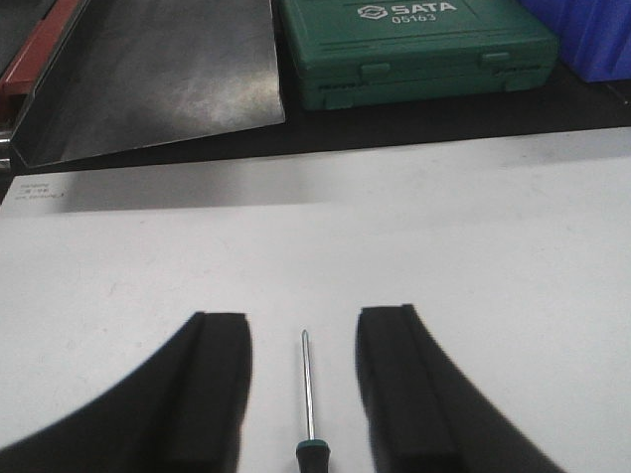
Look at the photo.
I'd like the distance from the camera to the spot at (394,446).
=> 0.07 m
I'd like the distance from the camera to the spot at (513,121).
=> 0.67 m
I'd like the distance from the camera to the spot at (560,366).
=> 0.44 m
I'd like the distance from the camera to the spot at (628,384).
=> 0.43 m
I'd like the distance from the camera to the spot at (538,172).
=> 0.62 m
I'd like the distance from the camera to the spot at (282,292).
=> 0.49 m
